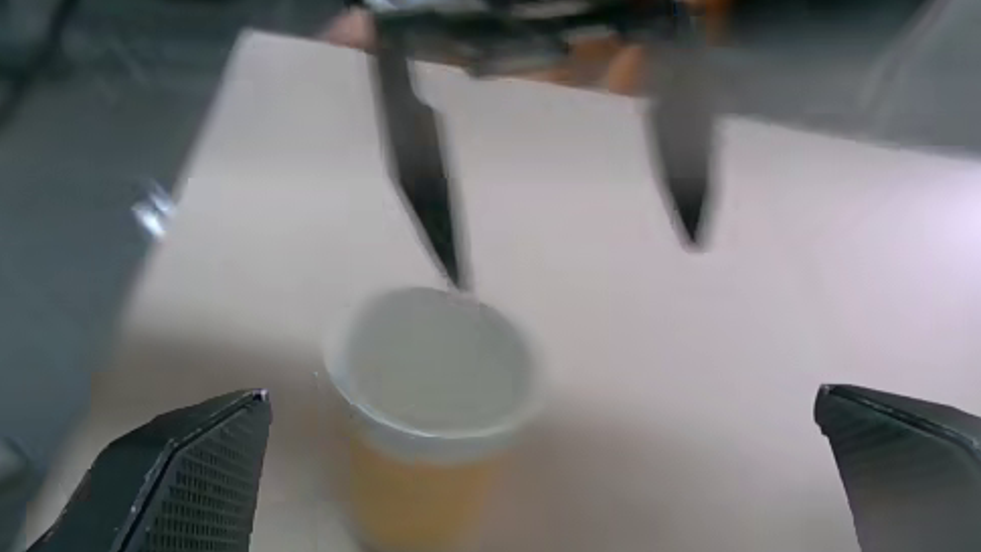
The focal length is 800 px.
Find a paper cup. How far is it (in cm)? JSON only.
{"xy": [431, 371], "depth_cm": 29.5}
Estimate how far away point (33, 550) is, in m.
0.065
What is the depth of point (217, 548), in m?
0.083
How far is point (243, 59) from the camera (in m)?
0.581
